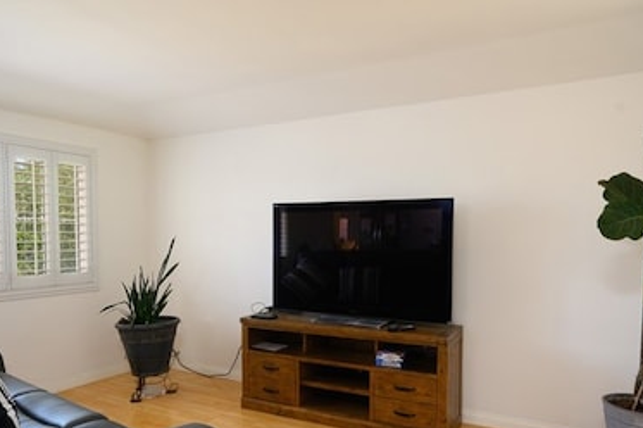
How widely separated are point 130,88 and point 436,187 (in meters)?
2.40

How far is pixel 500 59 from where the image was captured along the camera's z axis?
301 centimetres

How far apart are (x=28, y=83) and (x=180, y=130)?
1.38 m

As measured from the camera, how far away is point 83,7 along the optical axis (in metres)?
2.35

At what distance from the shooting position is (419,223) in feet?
10.7

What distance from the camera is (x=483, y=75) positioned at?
3164 mm

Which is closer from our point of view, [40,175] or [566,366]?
[566,366]

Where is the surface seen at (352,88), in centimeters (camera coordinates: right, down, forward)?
(21, -87, 347)

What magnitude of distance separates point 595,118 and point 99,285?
4155mm

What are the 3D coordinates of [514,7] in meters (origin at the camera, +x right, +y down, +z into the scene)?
(0.94, -0.99, 2.48)

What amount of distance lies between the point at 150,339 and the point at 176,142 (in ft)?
6.50

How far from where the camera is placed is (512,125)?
329 cm

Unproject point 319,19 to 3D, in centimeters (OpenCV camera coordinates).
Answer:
(-2, -100, 256)

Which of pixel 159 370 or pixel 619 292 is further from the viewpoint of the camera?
pixel 159 370

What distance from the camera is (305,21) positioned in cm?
258

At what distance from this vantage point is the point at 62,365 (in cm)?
386

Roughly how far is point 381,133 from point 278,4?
1.53 m

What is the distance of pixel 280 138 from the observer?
4.13 metres

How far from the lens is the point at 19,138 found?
372cm

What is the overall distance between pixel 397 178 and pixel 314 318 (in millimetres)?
1223
